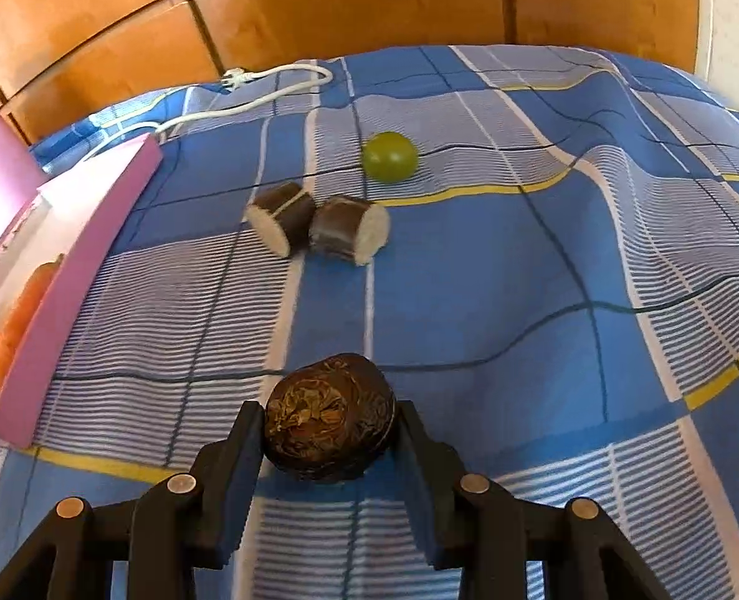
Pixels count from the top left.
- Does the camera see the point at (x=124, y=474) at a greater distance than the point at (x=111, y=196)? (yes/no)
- no
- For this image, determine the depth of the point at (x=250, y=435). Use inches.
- 3.8 in
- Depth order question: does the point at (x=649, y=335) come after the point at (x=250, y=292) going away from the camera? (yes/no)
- no
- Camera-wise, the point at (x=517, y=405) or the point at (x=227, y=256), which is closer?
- the point at (x=517, y=405)
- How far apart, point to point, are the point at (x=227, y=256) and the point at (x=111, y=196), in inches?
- 4.9 in
